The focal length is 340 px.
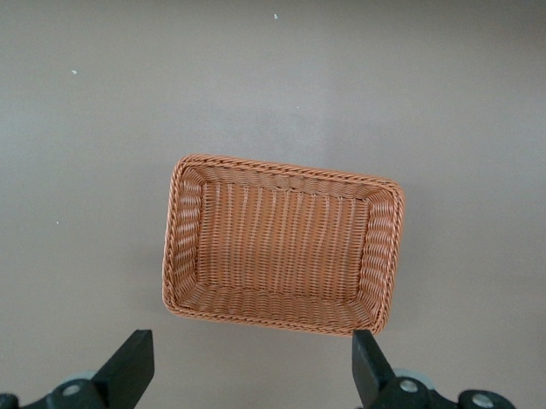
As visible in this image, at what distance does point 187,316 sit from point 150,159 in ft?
0.85

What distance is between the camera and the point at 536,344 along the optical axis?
0.57 m

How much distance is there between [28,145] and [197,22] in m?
0.34

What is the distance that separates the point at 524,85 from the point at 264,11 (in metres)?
0.44

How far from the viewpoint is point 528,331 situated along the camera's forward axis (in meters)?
0.57

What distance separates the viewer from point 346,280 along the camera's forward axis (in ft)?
1.84

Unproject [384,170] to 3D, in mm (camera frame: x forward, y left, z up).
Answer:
(556, -183, 56)

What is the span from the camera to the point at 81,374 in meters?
0.58

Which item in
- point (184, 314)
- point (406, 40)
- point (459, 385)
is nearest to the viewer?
point (184, 314)

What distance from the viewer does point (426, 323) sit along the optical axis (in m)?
0.57

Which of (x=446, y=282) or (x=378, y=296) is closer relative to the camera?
(x=378, y=296)

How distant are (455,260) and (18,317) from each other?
749 mm

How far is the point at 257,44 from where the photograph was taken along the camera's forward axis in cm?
54.3

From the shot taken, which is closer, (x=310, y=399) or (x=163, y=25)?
(x=163, y=25)

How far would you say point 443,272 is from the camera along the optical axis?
22.29 inches

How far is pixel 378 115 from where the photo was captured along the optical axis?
1.805 feet

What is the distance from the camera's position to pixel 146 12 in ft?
1.77

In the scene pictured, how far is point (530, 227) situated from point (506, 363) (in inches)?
9.44

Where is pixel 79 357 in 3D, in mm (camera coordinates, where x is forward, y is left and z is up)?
(574, 333, -264)

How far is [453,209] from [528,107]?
8.07 inches

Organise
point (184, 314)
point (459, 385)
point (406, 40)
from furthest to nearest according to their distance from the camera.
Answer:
point (459, 385)
point (406, 40)
point (184, 314)

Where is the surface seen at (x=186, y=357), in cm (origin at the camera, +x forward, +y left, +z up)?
(57.5, 14.9, -26.4)
